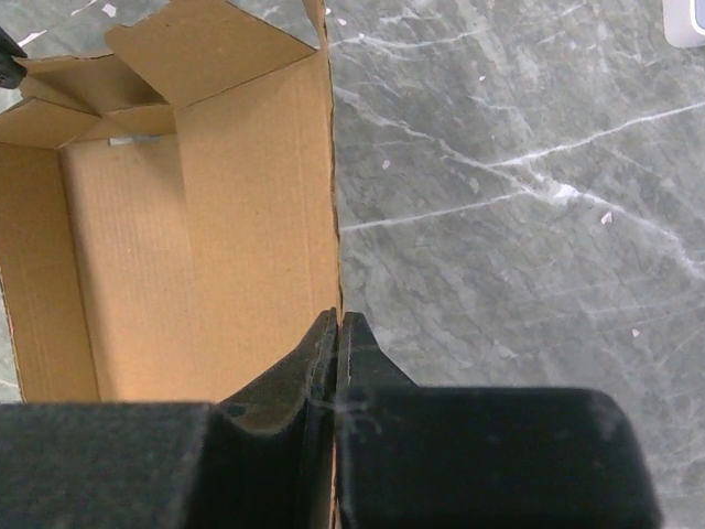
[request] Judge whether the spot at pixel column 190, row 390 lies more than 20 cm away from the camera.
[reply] yes
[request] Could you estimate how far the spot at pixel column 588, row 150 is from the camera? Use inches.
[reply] 11.2 in or so.
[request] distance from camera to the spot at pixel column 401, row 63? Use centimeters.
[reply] The spot at pixel column 401, row 63 sits about 27.6 cm away.
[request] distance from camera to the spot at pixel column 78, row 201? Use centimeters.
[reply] Depth: 27.5 cm.
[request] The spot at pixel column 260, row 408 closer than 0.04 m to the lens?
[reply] no
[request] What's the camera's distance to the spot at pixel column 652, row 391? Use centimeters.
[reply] Its depth is about 30.5 cm.
